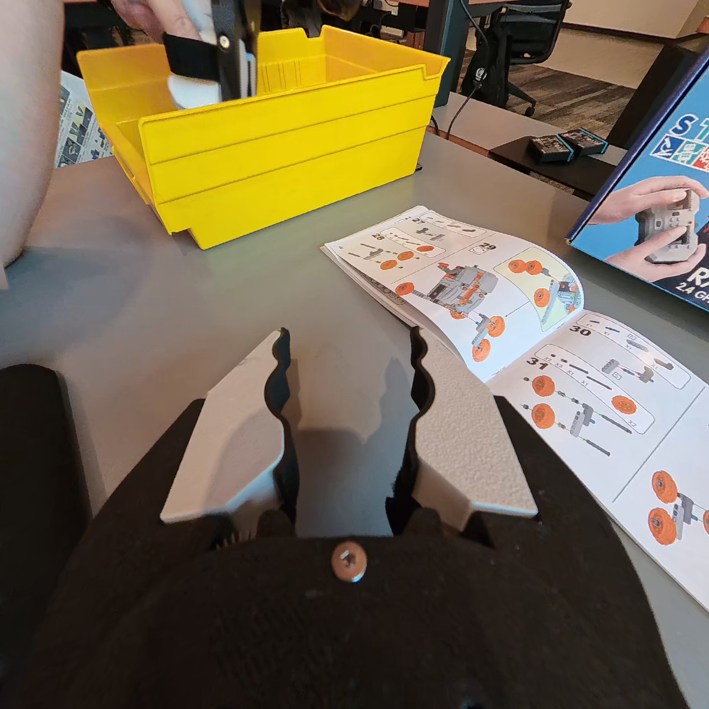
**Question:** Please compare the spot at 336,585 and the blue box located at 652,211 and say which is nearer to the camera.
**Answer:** The spot at 336,585, I think.

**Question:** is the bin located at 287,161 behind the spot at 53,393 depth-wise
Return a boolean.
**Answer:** true

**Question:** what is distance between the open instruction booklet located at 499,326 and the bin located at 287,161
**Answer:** About 22.1 cm apart.

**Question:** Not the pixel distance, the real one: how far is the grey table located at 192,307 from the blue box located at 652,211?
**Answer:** Somewhere around 34.1 cm.

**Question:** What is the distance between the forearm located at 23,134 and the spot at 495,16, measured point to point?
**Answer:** Looks like 271.4 cm.

